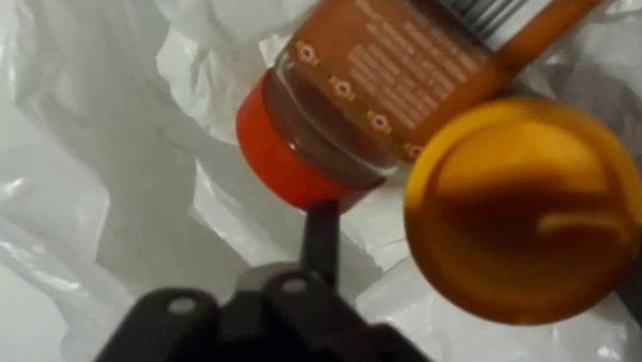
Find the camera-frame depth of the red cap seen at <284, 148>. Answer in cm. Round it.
Its depth is about 16 centimeters.
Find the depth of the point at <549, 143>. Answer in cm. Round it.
Its depth is about 14 centimeters.
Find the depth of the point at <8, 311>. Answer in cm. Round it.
Its depth is about 33 centimeters.
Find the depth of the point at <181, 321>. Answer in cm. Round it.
Its depth is about 11 centimeters.
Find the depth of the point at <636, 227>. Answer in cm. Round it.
Its depth is about 14 centimeters.
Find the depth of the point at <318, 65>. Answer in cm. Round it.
Its depth is about 15 centimeters.
